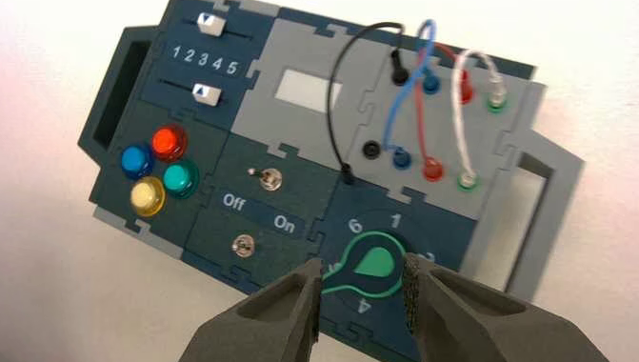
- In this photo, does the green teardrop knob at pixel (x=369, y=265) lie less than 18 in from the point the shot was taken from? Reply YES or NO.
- YES.
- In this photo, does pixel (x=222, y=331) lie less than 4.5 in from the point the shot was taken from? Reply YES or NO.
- YES.
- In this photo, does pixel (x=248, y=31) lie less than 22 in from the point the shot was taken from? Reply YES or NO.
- YES.
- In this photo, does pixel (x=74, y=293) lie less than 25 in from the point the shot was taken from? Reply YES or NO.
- YES.
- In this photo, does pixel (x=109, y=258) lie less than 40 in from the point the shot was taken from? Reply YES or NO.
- YES.
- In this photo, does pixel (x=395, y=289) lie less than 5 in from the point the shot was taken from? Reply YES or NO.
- NO.
